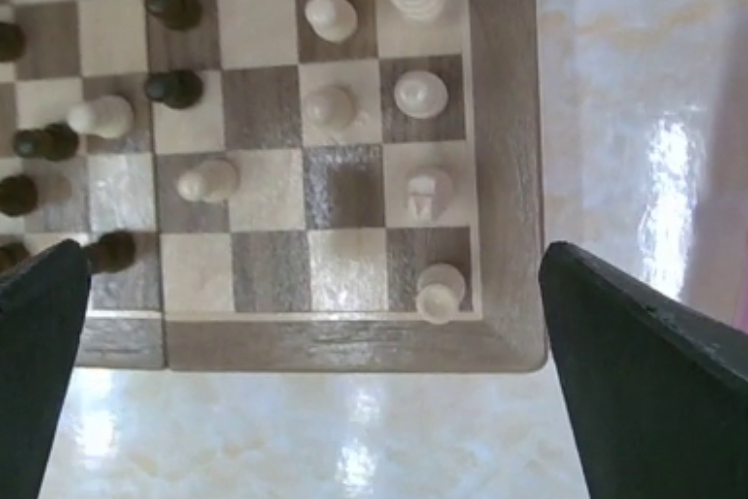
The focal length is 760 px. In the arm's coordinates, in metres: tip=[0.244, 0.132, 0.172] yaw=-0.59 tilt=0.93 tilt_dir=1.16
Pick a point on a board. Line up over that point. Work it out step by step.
Board: at (292, 274)
Going straight down, the gripper lands at: (403, 223)
Error right in the picture ≈ -0.042 m
Error up in the picture ≈ -0.021 m
Picture right, in the arm's axes = (cos(yaw), sin(yaw)) = (cos(-0.59), sin(-0.59)) = (0.831, -0.556)
Picture up, in the arm's axes = (-sin(yaw), cos(yaw)) = (0.556, 0.831)
Move = error right × picture right + error up × picture up = -0.042 × (0.831, -0.556) + (-0.021) × (0.556, 0.831) = (-0.047, 0.006) m
Goal = tip + move = (0.244, 0.132) + (-0.047, 0.006) = (0.197, 0.138) m
Length of the move = √((-0.047)² + 0.006²) = 0.047 m
Lined up to begin with (within 0.02 m)? 0.047 ≥ 0.02, so no
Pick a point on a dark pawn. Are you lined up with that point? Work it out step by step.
Dark pawn: at (175, 90)
Going straight down, the gripper lands at: (403, 223)
Error right in the picture ≈ -0.077 m
Error up in the picture ≈ 0.046 m
Picture right, in the arm's axes = (cos(yaw), sin(yaw)) = (cos(-0.59), sin(-0.59)) = (0.831, -0.556)
Picture up, in the arm's axes = (-sin(yaw), cos(yaw)) = (0.556, 0.831)
Move = error right × picture right + error up × picture up = -0.077 × (0.831, -0.556) + 0.046 × (0.556, 0.831) = (-0.038, 0.081) m
Goal = tip + move = (0.244, 0.132) + (-0.038, 0.081) = (0.206, 0.213) m
Length of the move = √((-0.038)² + 0.081²) = 0.089 m
Lined up (within 0.02 m)? 0.089 ≥ 0.02, so no
